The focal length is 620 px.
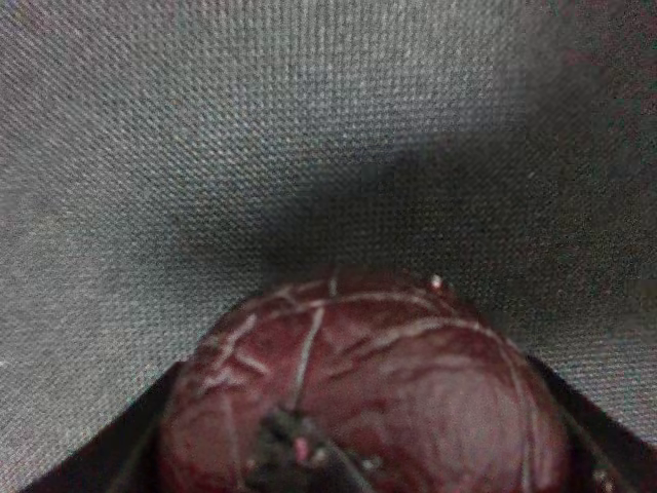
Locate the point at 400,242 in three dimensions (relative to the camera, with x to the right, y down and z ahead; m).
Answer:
(0.016, -0.002, 0.152)

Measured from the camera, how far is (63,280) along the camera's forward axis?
0.492 ft

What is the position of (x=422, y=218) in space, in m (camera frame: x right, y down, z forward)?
(0.021, -0.008, 0.150)

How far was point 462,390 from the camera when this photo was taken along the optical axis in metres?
0.080

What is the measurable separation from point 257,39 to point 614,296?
4.24 inches

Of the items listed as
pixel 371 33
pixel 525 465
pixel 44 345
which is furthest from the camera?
pixel 44 345

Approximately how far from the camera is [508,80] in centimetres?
14.0

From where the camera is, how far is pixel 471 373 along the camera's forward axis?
8.2 centimetres

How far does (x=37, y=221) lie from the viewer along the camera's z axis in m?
0.145

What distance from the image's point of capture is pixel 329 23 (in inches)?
5.26

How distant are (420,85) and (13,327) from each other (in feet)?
0.370

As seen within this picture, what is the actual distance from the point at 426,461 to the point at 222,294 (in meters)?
0.088

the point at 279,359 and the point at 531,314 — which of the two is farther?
the point at 531,314

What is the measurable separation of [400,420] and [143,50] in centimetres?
9.8

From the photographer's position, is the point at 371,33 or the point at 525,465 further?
the point at 371,33

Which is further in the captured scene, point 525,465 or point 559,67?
point 559,67

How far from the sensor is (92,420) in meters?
0.163

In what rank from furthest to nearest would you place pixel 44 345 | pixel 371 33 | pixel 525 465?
pixel 44 345
pixel 371 33
pixel 525 465

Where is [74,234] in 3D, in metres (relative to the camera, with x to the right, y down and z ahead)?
(-0.061, -0.004, 0.146)

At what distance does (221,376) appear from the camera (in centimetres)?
8.4

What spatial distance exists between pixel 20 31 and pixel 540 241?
0.126 m

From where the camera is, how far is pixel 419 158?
145 millimetres

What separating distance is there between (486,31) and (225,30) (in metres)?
0.056
